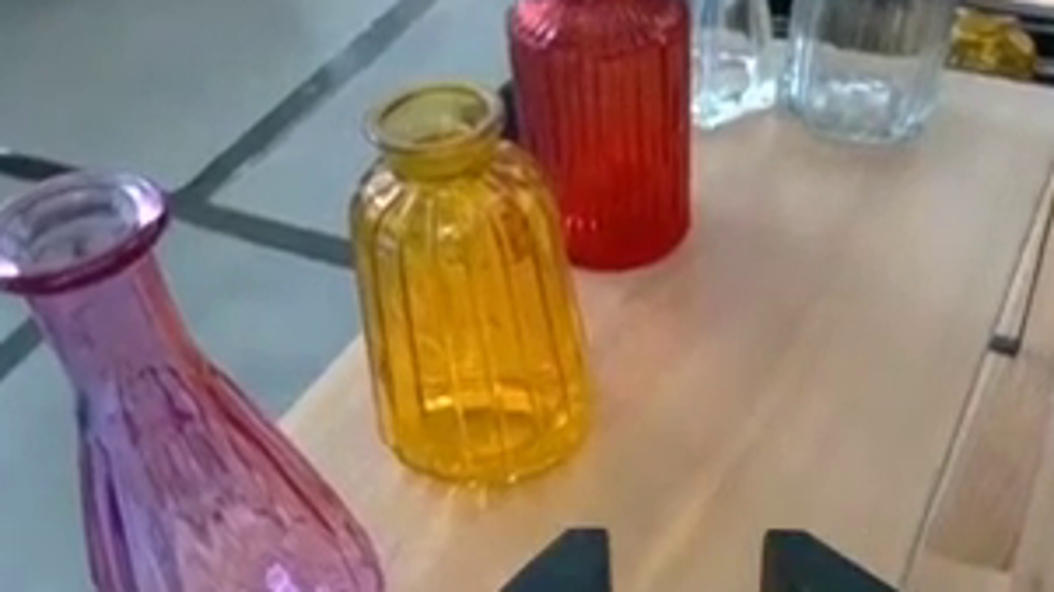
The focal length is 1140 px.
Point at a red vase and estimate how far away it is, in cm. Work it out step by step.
Pixel: (600, 22)
Endpoints: (512, 68), (688, 68)
Size in the image = 688 − 512 = 176 px
Actual size ≈ 5.6 cm
Depth = focal length × actual size / size in the image = 1140 × 5.6 / 176 = 36.3 cm
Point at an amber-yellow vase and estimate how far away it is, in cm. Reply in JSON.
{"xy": [453, 218], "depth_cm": 28.6}
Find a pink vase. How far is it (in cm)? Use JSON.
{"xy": [232, 565], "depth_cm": 24.1}
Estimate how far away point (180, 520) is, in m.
0.232
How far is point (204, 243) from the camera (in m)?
2.192
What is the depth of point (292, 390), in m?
1.843
